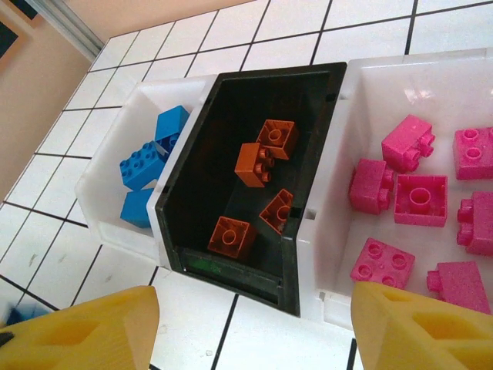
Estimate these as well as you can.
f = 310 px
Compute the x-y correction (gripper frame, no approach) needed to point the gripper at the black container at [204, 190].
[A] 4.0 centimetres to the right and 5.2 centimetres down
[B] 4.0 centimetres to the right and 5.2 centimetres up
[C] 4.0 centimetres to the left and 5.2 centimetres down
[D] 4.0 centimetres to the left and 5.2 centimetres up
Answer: [C]
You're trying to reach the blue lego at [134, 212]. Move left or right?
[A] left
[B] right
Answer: [A]
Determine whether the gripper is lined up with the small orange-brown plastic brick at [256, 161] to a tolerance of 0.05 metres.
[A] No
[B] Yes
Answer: [B]
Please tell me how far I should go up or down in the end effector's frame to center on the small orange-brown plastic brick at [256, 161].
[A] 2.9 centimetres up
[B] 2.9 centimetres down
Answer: [B]
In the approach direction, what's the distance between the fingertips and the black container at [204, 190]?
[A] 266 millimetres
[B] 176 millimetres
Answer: [B]
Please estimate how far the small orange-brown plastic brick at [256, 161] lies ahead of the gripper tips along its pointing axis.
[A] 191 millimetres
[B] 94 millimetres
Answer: [A]
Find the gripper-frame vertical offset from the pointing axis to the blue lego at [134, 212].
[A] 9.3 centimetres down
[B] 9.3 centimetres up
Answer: [A]
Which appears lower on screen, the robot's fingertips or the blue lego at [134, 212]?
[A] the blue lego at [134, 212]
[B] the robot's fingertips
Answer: [B]
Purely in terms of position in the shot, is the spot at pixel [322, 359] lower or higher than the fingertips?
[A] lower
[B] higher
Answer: [A]
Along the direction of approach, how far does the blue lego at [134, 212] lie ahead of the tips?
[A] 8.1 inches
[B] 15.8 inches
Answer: [A]
